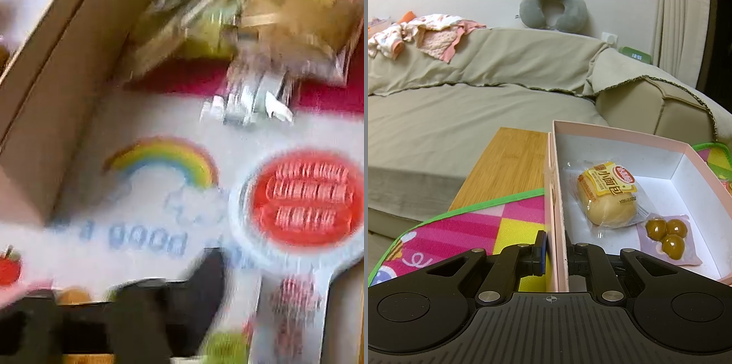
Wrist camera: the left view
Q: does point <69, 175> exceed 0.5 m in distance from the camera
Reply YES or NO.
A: NO
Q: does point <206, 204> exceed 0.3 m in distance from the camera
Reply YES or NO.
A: NO
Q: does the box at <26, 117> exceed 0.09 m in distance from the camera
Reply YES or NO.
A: YES
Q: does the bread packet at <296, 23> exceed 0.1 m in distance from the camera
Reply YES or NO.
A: YES
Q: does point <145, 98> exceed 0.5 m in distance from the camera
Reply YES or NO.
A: NO
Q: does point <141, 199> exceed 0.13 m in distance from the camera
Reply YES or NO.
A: YES
